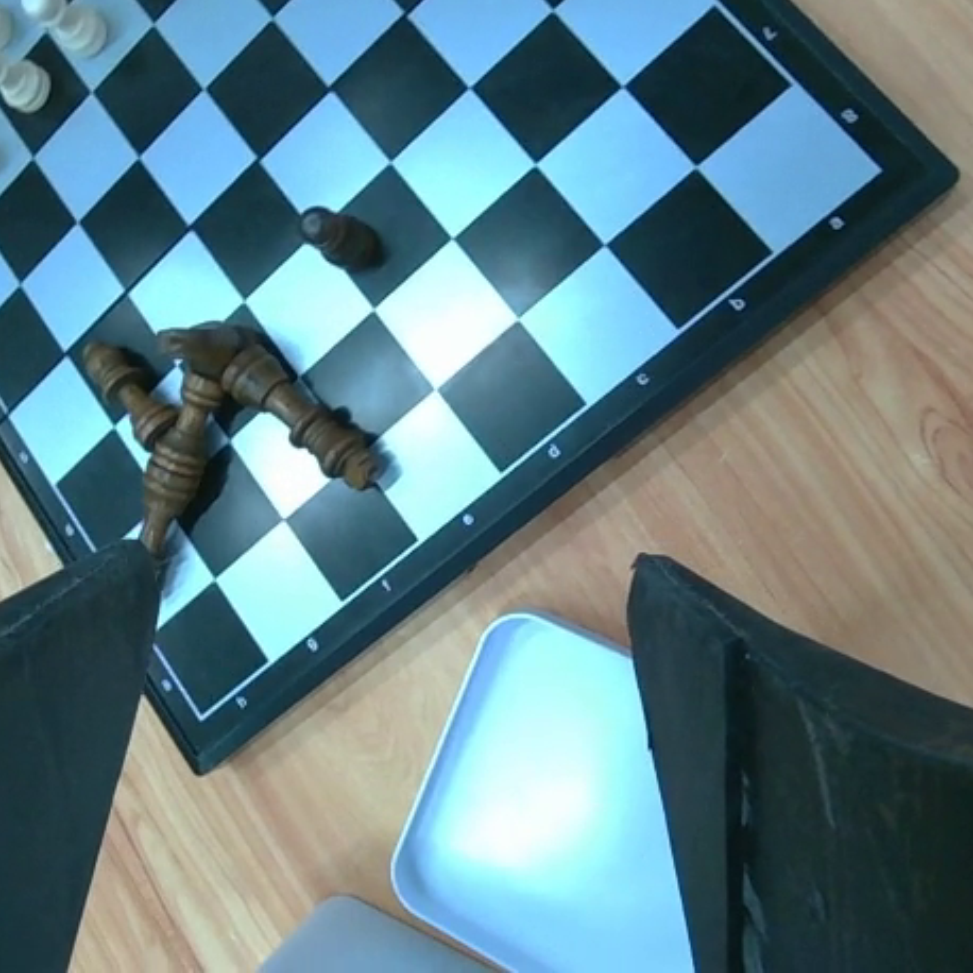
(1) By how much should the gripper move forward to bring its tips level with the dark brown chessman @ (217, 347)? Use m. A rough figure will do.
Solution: Estimated 0.12m.
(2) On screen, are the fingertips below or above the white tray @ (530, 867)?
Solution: The fingertips appear above the white tray @ (530, 867) in the picture.
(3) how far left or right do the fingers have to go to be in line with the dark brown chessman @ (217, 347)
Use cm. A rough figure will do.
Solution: 6cm left to line up with the dark brown chessman @ (217, 347).
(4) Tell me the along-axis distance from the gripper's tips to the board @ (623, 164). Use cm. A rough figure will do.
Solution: 14cm or so.
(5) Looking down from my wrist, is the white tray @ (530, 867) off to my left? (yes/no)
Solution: no
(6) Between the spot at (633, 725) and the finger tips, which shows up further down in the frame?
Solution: In the frame, the spot at (633, 725) appears further down.
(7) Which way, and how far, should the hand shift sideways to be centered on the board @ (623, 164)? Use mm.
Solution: Something like 61mm right.
